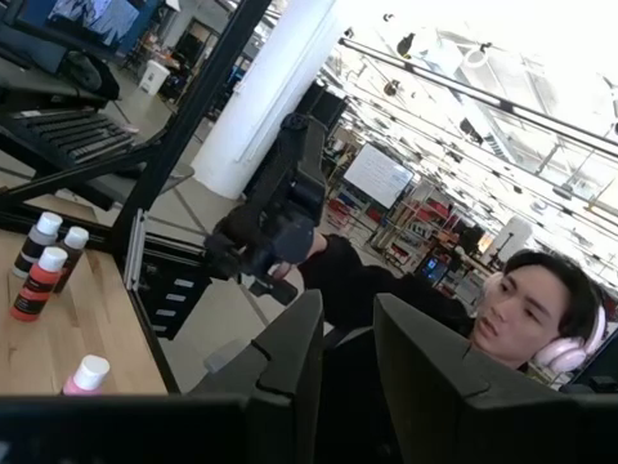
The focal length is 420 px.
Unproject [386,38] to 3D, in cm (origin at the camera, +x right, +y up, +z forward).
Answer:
(77.5, 192.6, 413.9)

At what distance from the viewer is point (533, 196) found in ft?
13.121

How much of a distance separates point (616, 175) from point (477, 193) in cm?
116.2

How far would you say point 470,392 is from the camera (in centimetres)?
5.8

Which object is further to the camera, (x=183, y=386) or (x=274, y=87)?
(x=274, y=87)

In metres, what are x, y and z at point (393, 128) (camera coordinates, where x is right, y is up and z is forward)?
(0.882, 1.083, 4.361)

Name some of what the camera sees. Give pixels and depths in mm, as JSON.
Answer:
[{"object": "person", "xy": [541, 322], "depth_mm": 549}]

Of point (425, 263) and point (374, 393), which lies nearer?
point (374, 393)

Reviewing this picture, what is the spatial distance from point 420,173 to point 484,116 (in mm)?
807

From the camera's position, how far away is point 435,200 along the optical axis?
410.4 cm

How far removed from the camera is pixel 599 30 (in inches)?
102.23

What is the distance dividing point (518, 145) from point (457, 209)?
0.849 meters

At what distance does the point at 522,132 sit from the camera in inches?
155.94

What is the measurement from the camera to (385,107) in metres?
4.317

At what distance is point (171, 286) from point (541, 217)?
4.107 metres

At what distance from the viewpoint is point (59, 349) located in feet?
1.453

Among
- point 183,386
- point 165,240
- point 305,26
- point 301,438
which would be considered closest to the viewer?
point 301,438

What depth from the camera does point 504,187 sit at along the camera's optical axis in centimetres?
410.5
